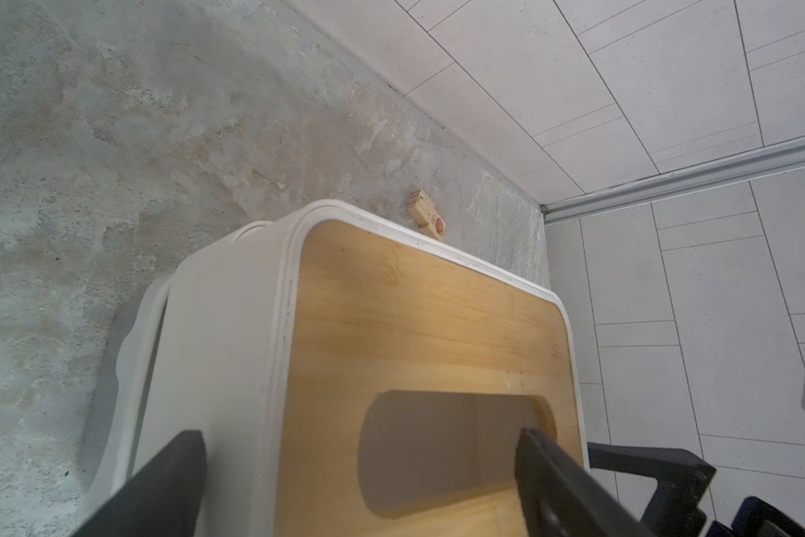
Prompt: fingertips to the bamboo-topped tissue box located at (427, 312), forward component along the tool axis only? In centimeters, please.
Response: 4.3 centimeters.

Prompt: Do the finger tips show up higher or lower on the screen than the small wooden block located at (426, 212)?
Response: Lower.

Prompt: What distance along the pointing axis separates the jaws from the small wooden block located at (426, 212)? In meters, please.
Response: 0.364 meters.

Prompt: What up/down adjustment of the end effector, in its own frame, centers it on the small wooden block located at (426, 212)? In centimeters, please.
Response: 12.3 centimeters down.

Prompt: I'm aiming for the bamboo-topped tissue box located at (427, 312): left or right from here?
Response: Right.

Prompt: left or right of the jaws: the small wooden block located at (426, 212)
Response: Right.

